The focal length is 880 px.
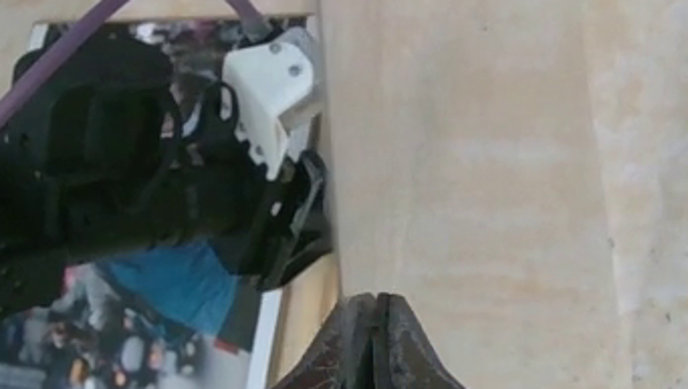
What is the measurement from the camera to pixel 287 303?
0.62 metres

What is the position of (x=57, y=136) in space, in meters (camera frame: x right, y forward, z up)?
(-0.129, 0.403, 0.027)

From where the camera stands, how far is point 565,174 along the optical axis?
0.55m

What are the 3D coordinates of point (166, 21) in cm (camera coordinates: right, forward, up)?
(-14.4, 72.5, 14.2)

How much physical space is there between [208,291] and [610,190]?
296mm

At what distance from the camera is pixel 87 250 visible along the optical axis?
17.35 inches

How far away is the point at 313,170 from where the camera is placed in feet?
1.61

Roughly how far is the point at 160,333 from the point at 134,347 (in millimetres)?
25

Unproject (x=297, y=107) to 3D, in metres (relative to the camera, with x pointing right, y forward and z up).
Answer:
(-0.024, 0.460, 0.046)

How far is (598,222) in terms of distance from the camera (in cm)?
53.5

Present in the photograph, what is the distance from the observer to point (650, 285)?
0.51 m

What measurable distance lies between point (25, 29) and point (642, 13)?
54.1 cm

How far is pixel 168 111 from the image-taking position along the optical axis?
436mm

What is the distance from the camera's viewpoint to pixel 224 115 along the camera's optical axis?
0.48 metres

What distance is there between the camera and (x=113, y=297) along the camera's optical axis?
685mm

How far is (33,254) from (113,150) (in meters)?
0.06

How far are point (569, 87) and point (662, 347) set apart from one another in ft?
0.57
